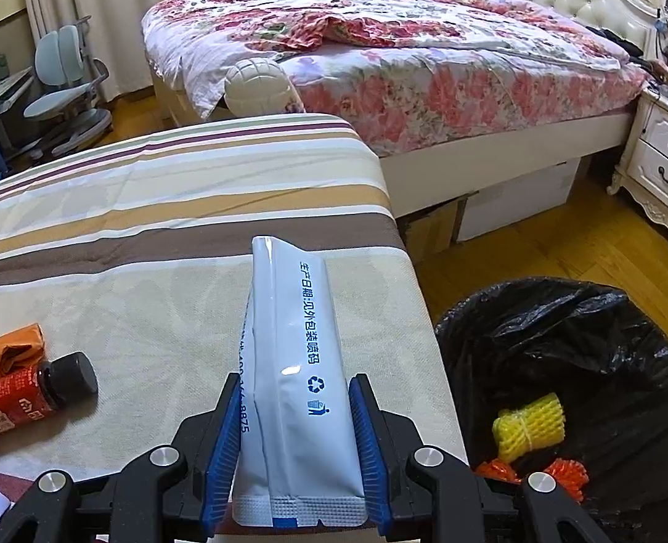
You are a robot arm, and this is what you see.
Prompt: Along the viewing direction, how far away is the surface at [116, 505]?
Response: 54 mm

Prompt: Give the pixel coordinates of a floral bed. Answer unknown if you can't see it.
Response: [421, 47]

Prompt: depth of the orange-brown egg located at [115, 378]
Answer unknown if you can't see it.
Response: unknown

